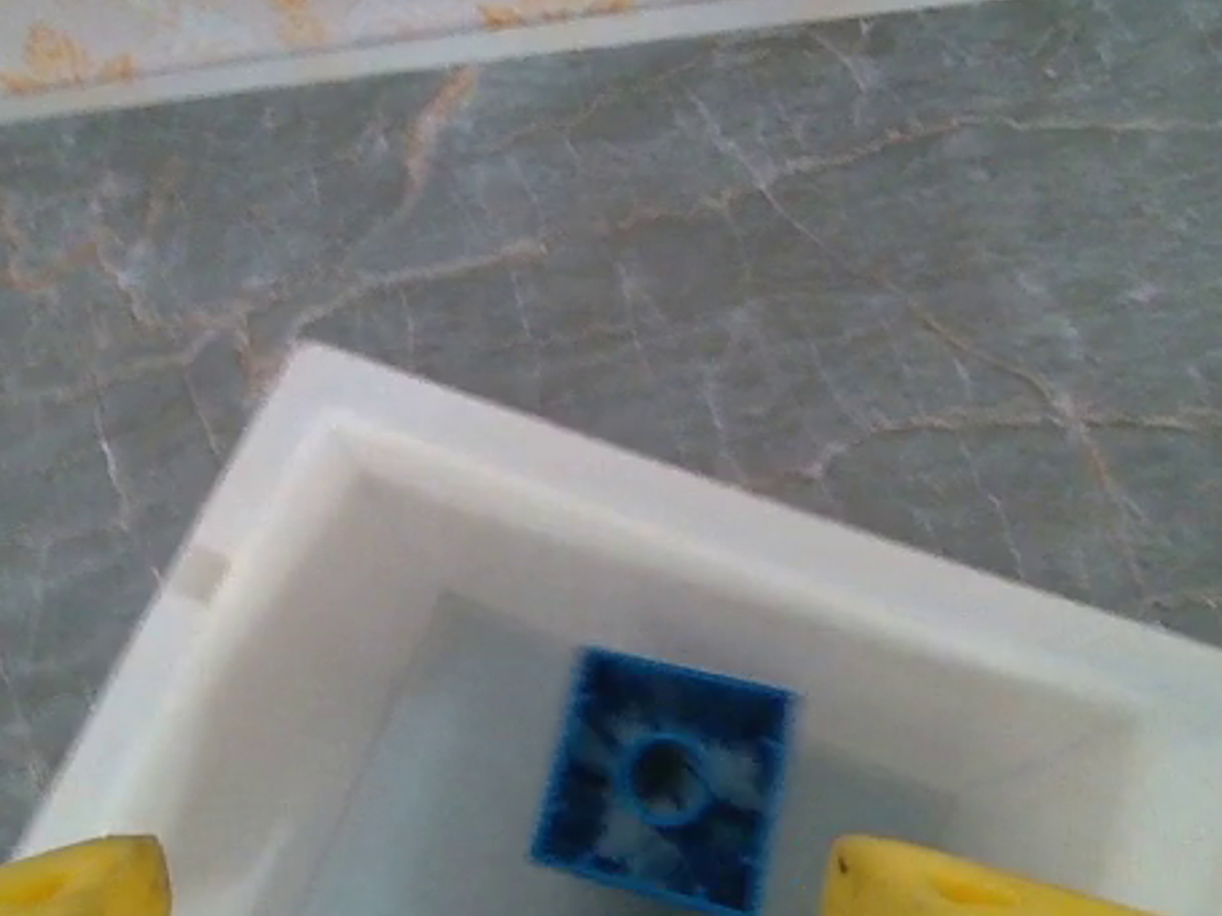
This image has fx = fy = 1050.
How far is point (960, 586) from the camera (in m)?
0.12
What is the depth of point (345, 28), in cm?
28.4
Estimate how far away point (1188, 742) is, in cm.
10.8
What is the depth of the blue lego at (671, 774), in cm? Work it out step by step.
Physical span ≈ 3.1 cm
Edges: (642, 893), (696, 672)
Span in the image = √((696 − 642)² + (893 − 672)²) = 228 px
Depth = focal length × physical span / span in the image = 1050 × 3.1 / 228 = 14.3 cm
